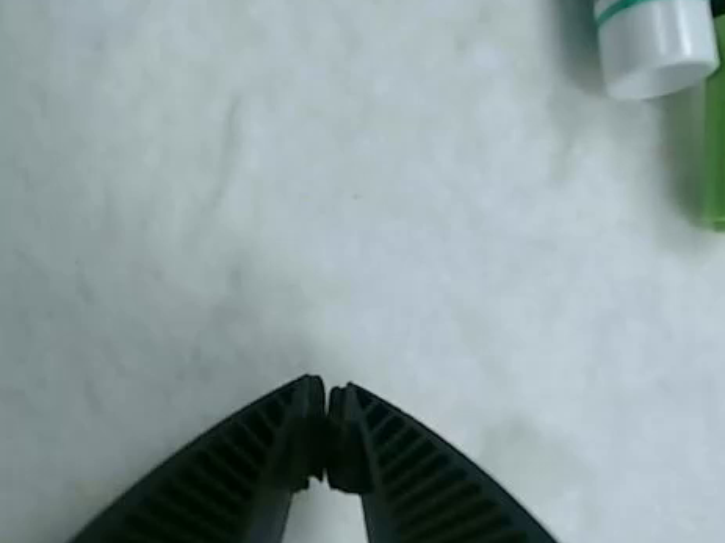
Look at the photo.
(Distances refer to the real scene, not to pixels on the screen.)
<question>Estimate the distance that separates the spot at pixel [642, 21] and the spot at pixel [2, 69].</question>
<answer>14.1 centimeters</answer>
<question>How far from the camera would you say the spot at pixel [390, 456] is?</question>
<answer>11.2 centimeters</answer>
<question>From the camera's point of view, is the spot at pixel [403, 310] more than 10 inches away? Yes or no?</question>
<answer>no</answer>
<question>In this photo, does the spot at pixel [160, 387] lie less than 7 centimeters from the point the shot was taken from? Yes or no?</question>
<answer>no</answer>
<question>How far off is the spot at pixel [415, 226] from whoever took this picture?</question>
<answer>16.4 centimeters</answer>
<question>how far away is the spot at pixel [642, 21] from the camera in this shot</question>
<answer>15.7 centimeters</answer>
